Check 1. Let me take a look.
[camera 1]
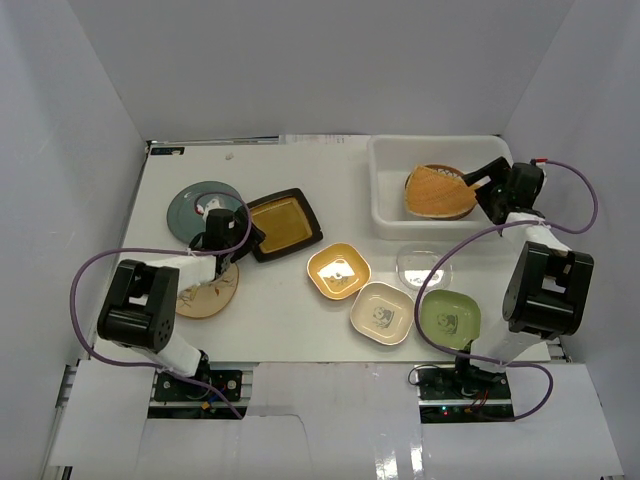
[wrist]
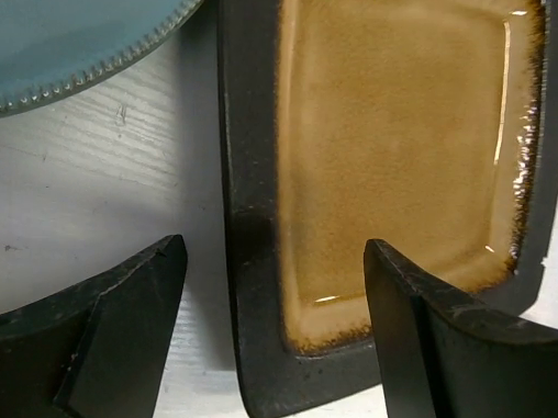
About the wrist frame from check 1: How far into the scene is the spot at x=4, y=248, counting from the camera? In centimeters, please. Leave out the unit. 12.8
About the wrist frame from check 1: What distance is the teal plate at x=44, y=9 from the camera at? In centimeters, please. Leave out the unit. 11.1
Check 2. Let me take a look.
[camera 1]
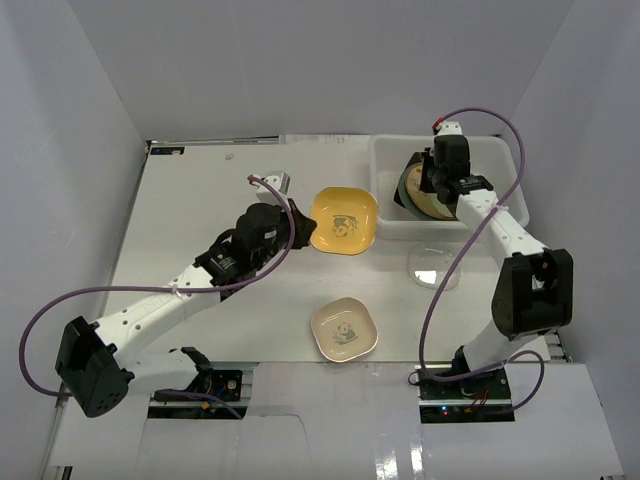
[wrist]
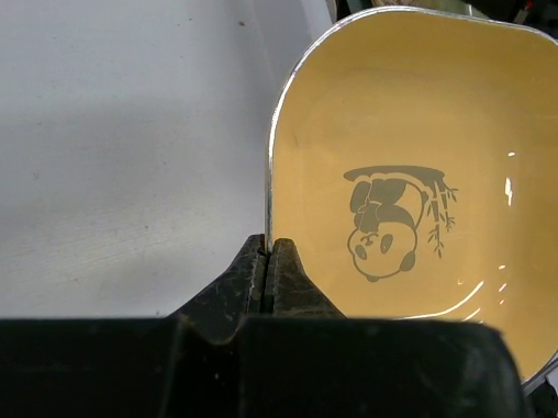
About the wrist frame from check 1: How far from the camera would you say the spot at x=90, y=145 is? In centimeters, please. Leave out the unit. 13.5
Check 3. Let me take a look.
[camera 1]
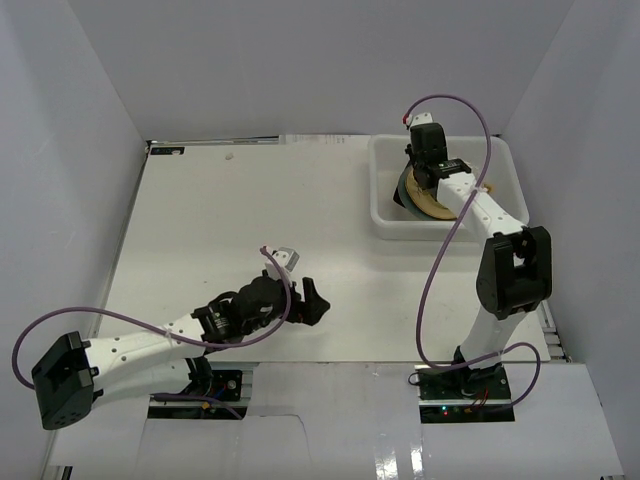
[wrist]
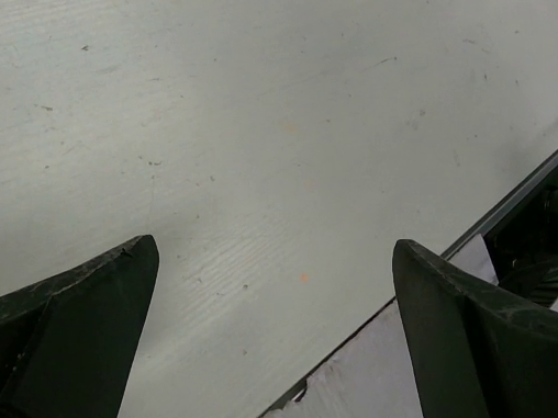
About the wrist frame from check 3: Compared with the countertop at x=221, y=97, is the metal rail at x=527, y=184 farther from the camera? Yes
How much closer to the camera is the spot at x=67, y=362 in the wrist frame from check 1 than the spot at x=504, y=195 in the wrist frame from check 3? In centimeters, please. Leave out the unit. 31.2
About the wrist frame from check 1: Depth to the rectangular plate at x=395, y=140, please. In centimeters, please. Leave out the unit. 19.0
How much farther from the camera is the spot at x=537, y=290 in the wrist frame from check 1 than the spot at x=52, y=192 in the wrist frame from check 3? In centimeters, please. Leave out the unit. 3.7
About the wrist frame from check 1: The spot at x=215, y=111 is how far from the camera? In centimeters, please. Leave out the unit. 15.4
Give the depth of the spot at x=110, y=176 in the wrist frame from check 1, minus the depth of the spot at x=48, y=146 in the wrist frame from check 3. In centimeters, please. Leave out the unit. -6.8
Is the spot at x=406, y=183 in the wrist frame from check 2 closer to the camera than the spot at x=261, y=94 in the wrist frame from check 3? Yes
